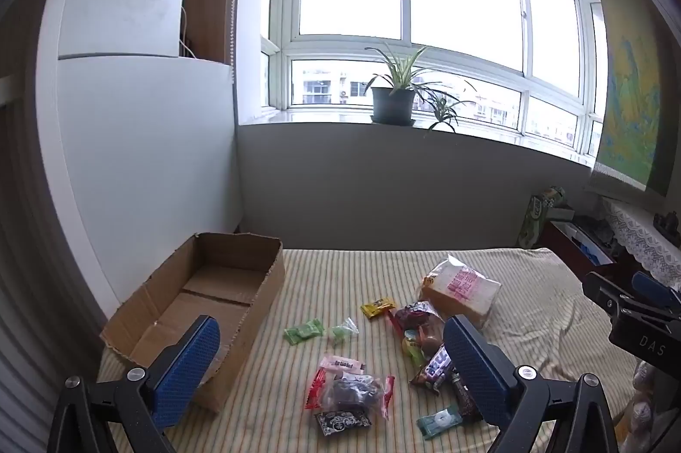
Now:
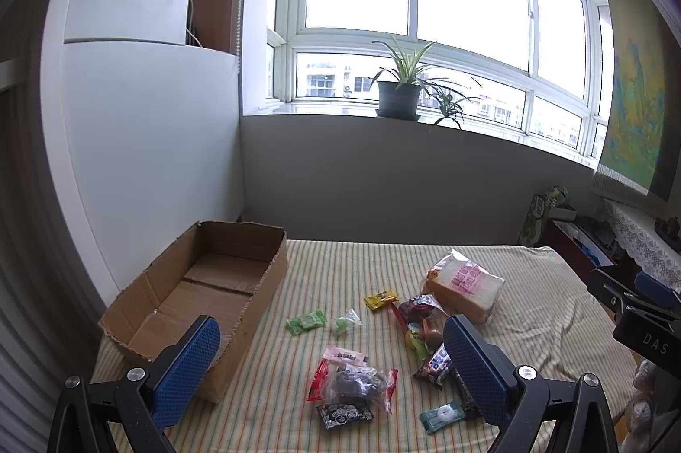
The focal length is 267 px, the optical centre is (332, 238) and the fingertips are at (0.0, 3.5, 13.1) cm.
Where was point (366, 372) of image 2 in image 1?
[363, 380]
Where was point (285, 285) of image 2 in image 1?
[282, 295]
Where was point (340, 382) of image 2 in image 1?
[337, 390]
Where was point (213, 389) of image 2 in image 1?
[214, 398]
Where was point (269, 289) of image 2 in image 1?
[266, 300]
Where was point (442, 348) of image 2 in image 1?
[439, 354]
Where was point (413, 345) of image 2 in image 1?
[409, 352]
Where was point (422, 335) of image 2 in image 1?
[419, 341]
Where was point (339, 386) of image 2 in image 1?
[336, 394]
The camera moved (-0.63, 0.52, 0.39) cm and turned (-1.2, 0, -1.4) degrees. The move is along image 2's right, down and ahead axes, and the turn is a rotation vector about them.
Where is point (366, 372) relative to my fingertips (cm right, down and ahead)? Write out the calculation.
Match in image 1: (363, 380)
Lens distortion: too large to triangulate
Estimated depth ≈ 23.6 cm
Right of the camera ≈ 3.3 cm
Down from the camera ≈ 13.1 cm
Offset = (right, down, depth) − fingertips = (3.3, 13.1, 23.6) − (0.0, 3.5, 13.1) = (3.3, 9.6, 10.5) cm
If I closed now, would that point be between the fingertips? no
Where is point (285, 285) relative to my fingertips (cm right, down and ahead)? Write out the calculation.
Match in image 1: (282, 295)
Lens distortion: small
Corrected for the turn = (282, 295) rotated by (1.2, 0, 1.4) degrees = (281, 288)
Disparity in x = 281 − 285 = -4 px, too small to triangulate
Estimated depth ≈ 37.8 cm
Right of the camera ≈ -6.8 cm
Down from the camera ≈ 6.7 cm
Offset = (right, down, depth) − fingertips = (-6.8, 6.7, 37.8) − (0.0, 3.5, 13.1) = (-6.8, 3.2, 24.7) cm
If I closed now, would that point be between the fingertips? no
